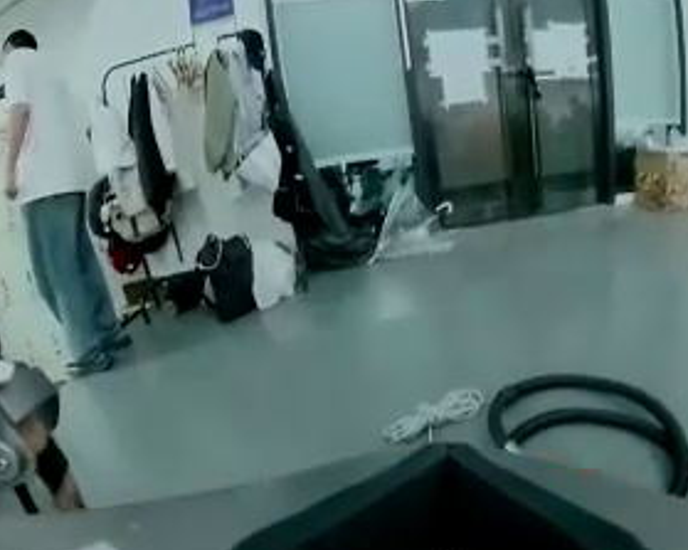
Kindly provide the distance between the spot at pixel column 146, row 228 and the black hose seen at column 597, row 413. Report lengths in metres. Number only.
2.562

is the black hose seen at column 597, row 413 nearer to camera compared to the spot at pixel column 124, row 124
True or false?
true

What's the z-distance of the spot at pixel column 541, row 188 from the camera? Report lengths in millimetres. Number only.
2787

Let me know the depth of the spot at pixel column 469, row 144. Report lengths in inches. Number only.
107.6

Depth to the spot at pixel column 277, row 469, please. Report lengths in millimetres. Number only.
1058

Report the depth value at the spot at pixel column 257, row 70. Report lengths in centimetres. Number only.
216.0

